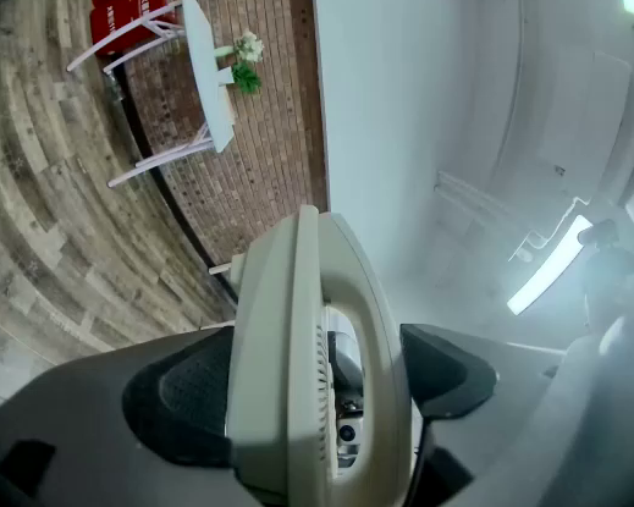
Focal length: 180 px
[request] distance camera point (320, 172)
Options: 0.93 meters | 1.58 meters | 0.55 meters
[reply] 1.58 meters
[request] What's the distance from my viewpoint to the telephone located at (296, 378)?
Options: 0.07 meters | 0.03 meters
[reply] 0.07 meters
[request] What's the distance between point (269, 216) and the telephone located at (296, 378)?
Options: 1.79 meters | 3.20 meters
[reply] 1.79 meters
[request] Point (408, 176) is how far from the camera?
Options: 3.31 meters | 1.71 meters
[reply] 1.71 meters
[request] Distance of point (439, 165) from the lens?
Options: 7.31 meters | 0.82 meters | 3.53 meters | 1.70 meters
[reply] 1.70 meters
[request] How far off is point (477, 319) from point (329, 192)?
Options: 3.90 meters | 2.73 meters
[reply] 2.73 meters
[request] Please verify whether the lens is less than 5 meters from point (477, 319).
Options: Yes | No
[reply] Yes
[request] Tell me if point (329, 192) is nearer to the camera than 1 meter.
Options: No | Yes
[reply] No
